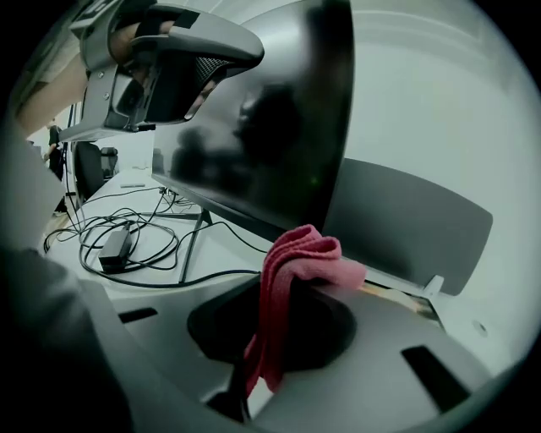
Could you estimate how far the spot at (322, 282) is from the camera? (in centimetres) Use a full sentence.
The z-distance from the camera to the spot at (322, 282) is 8.4 centimetres.
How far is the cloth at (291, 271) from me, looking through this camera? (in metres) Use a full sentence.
From where the picture was taken, the cloth at (291, 271) is about 0.085 metres away.
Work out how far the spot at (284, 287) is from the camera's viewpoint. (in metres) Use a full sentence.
The camera is separated from the spot at (284, 287) by 0.082 metres.
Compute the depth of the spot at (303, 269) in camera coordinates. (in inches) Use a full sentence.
From the lens, the spot at (303, 269) is about 3.3 inches away.
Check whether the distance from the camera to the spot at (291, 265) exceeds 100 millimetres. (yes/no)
no
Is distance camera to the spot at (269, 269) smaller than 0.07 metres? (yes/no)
no
